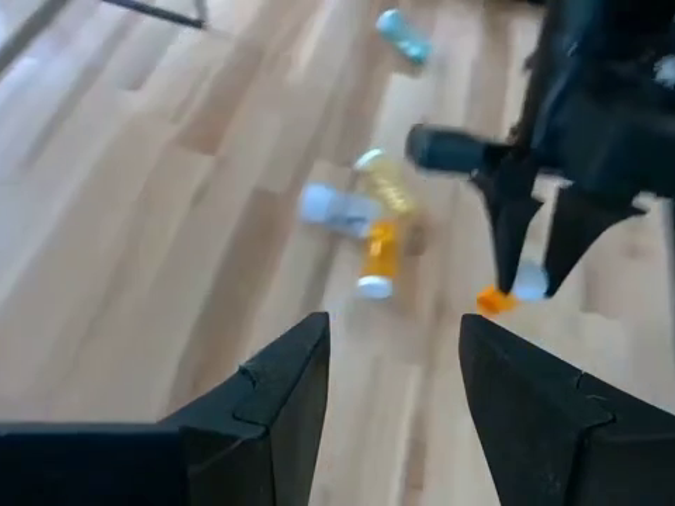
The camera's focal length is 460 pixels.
Input: Compare the spot at [398, 366] with the spot at [41, 110]: which one is closer to the camera?
Output: the spot at [398, 366]
Input: Is the spot at [23, 332] at less than 0.8 m from the camera? True or false?
Output: true
Input: Estimate how far the spot at [398, 366] lies from the spot at [528, 378] in the physical scene. Answer in meters.
Output: 0.293 m
Input: please estimate depth for the spot at [305, 447]
Answer in meters.
Output: 0.078 m
Input: How much extra depth does the spot at [130, 47] have over the spot at [52, 457]? Answer in meters.
Output: 0.430 m
Input: What depth does the camera see the spot at [528, 378] at? Answer in meters.
Output: 0.071 m
Input: Find the real distance, not the image one, between the spot at [52, 457] and the spot at [130, 47]. Answer in meters.
Output: 0.518 m
